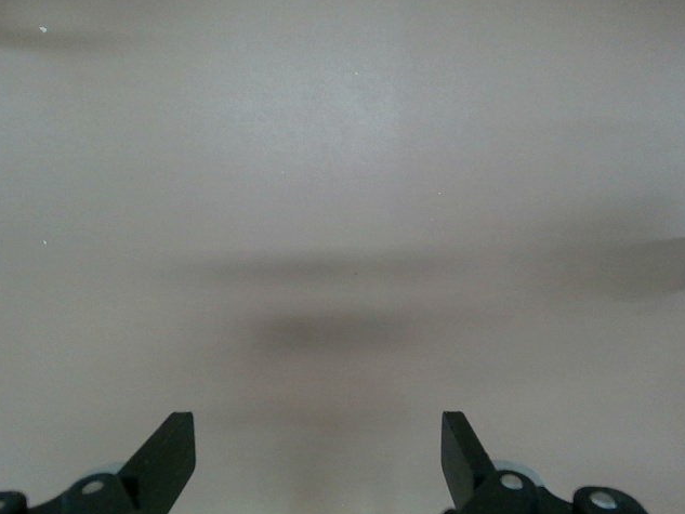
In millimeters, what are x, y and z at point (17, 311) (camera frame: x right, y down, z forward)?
(-422, 71, 543)

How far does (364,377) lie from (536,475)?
31.6cm

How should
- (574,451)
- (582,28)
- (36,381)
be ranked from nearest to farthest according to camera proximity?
(582,28)
(36,381)
(574,451)

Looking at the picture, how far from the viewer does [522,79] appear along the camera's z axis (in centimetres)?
49.7

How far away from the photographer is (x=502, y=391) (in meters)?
0.591

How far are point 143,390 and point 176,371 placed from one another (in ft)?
0.183

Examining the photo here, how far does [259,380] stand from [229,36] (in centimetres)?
43.3

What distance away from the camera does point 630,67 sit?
497 millimetres

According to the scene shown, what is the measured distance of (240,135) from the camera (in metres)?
0.502

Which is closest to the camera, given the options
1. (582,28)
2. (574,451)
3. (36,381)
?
(582,28)

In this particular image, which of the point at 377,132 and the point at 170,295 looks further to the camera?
the point at 170,295

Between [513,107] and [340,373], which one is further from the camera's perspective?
[340,373]

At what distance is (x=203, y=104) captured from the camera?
0.492 m

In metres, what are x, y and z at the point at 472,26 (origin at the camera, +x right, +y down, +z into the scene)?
(0.150, -0.266, 0.482)

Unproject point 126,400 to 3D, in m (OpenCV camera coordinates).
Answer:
(-0.300, 0.200, 0.577)

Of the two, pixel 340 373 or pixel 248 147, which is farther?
pixel 340 373

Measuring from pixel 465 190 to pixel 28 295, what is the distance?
0.575 meters

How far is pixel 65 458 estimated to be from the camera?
593 millimetres

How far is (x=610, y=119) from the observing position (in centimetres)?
51.0

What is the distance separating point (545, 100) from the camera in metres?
0.503

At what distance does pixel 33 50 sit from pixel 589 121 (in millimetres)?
655

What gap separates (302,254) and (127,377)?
0.296 m

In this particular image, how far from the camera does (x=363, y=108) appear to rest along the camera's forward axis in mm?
499
